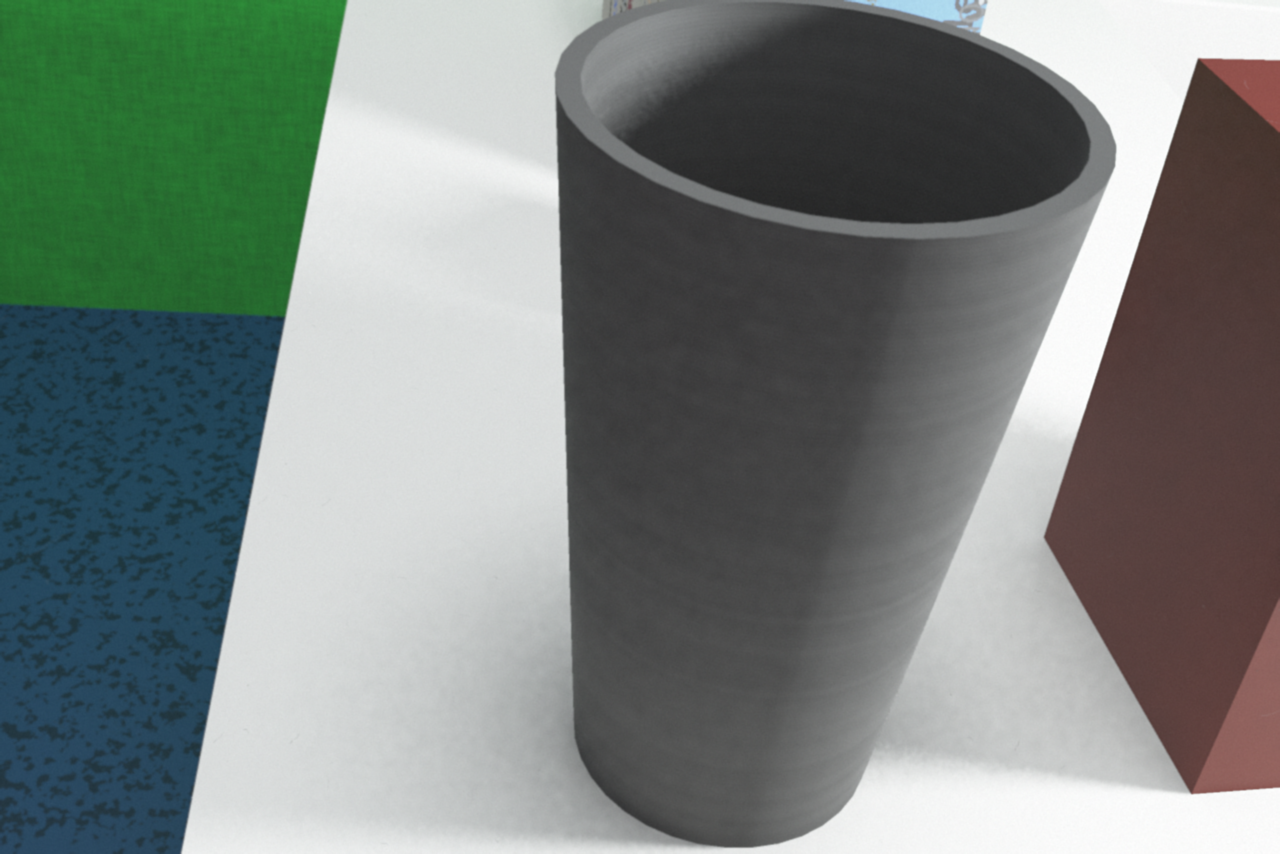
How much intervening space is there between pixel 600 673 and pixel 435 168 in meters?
0.20

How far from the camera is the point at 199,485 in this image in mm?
916

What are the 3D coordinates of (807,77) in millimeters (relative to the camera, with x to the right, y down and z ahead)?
(23, -47, 213)

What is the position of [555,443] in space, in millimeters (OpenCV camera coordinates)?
(-16, 3, 301)

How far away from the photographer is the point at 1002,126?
20.2 cm

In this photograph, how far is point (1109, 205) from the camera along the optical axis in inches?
16.01

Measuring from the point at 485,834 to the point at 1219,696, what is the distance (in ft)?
0.36

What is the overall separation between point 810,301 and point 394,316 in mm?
183

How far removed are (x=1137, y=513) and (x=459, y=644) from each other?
11.2cm

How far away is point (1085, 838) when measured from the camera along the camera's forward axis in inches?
9.25

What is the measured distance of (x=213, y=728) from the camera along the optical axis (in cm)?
23.6

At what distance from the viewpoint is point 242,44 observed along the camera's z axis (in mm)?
953

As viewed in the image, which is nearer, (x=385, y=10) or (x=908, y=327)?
(x=908, y=327)

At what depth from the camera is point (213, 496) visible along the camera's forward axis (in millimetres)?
909

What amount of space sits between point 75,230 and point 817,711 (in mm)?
913

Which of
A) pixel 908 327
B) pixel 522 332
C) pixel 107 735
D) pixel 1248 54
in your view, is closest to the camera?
pixel 908 327

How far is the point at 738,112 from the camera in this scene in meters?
0.21

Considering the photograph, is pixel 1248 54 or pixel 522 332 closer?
pixel 522 332

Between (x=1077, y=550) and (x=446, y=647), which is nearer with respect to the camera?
(x=446, y=647)

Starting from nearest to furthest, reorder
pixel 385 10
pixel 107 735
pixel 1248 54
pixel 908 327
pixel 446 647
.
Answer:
pixel 908 327 < pixel 446 647 < pixel 385 10 < pixel 1248 54 < pixel 107 735

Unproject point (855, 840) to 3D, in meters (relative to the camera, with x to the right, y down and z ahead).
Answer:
(0.031, 0.060, 0.231)

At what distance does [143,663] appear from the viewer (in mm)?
799

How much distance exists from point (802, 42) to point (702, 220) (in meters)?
0.06
